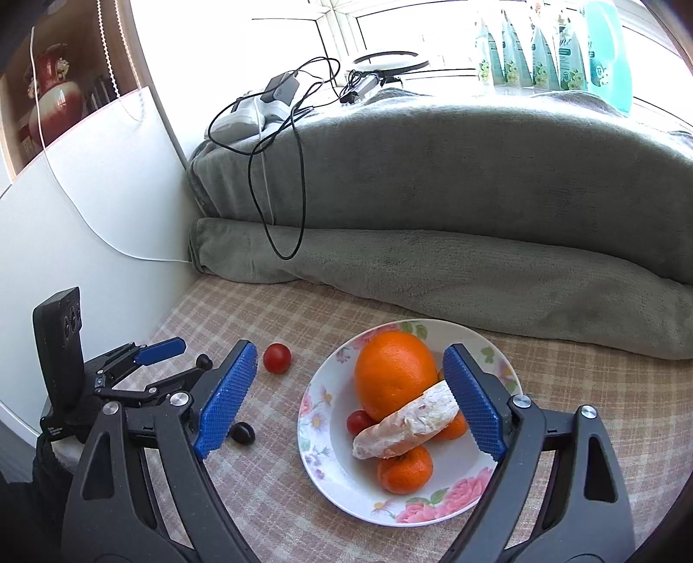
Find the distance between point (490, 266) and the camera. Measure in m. 0.228 m.
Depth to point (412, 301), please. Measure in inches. It's about 10.8 in away.
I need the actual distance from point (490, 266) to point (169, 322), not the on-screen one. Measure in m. Close to 0.496 m.
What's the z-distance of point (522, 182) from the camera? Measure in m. About 0.184 m.
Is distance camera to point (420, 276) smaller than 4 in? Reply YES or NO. NO
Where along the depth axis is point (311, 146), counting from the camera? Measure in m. About 0.268 m.
